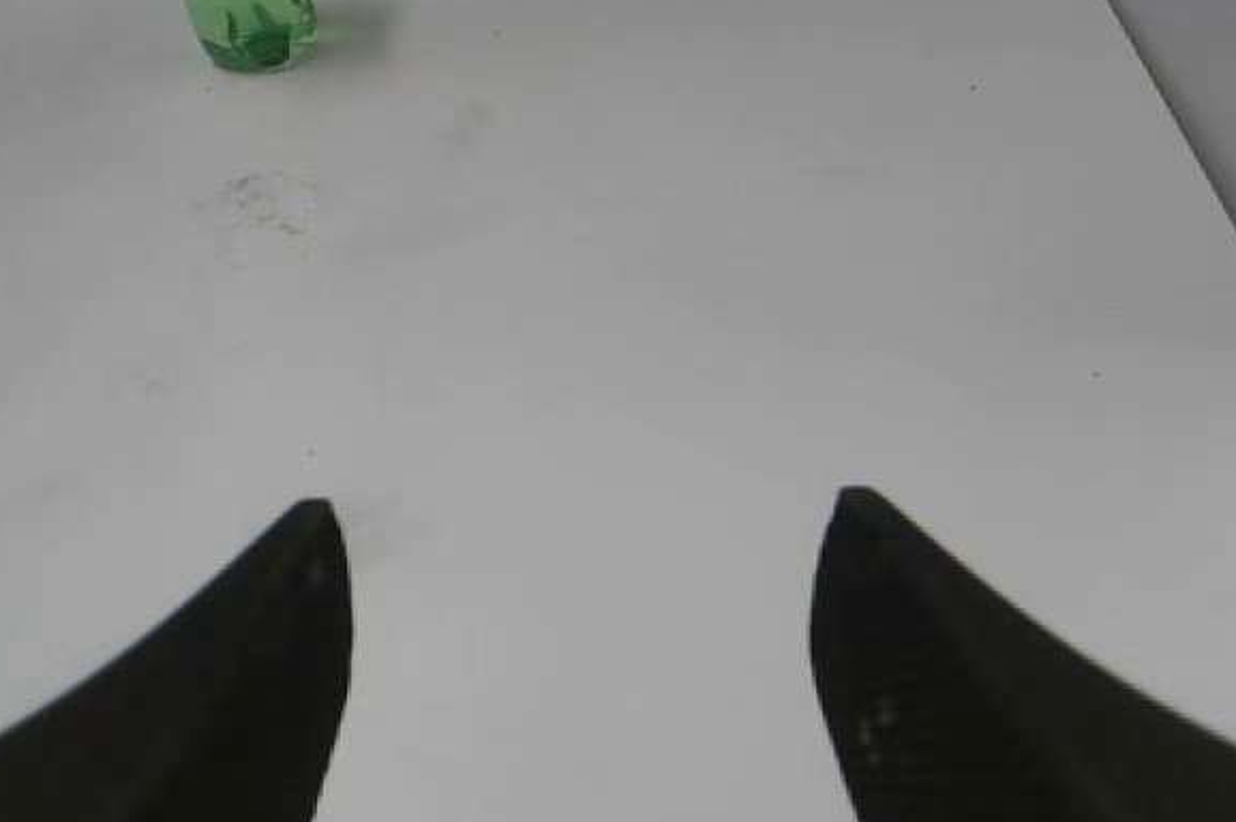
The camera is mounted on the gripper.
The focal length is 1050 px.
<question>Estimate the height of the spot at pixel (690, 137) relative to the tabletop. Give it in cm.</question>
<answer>0.0 cm</answer>
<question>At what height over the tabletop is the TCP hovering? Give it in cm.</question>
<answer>22.3 cm</answer>
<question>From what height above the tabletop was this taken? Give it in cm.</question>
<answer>33.6 cm</answer>
